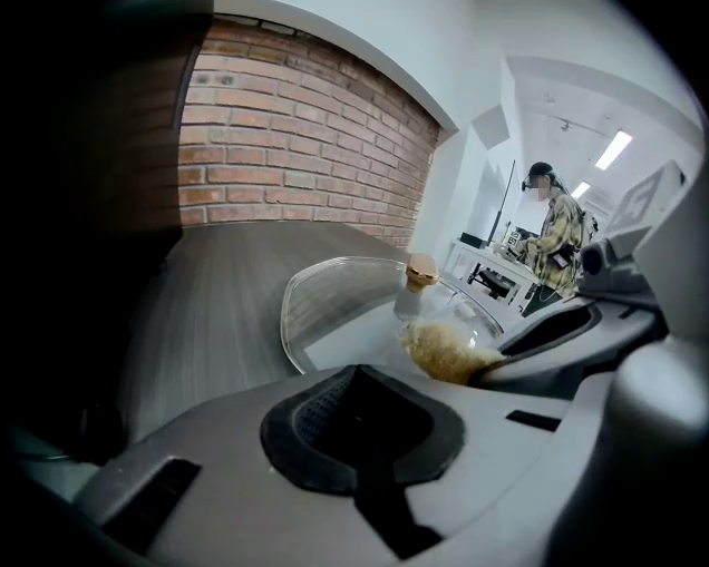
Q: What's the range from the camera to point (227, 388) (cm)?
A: 9.3cm
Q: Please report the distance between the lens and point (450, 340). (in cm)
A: 8.8cm
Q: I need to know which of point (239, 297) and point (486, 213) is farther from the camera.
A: point (486, 213)
